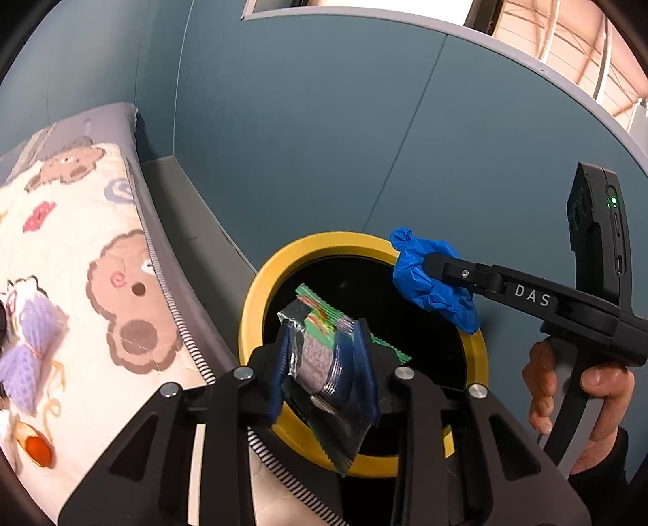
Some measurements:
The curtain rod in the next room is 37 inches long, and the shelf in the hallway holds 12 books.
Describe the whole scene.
A bed with a cream cover printed with bears is on the left, with a small purple pouch and a few other items lying on it. A round black bin with a yellow rim stands beside it in front of a blue-grey wall. Two black grippers are above the bin, one with a shiny wrapper and the other with crumpled blue plastic.
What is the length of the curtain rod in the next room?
The curtain rod is 37 inches long.
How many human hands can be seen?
There is one human hand in view.
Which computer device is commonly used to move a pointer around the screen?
A mouse
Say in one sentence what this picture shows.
Two black grippers hold a colourful wrapper and a crumpled blue piece of plastic over a black bin with a yellow rim, next to a bed with a bear-print cover.
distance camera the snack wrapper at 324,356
About 0.099 meters
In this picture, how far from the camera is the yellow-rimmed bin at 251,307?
About 0.199 meters
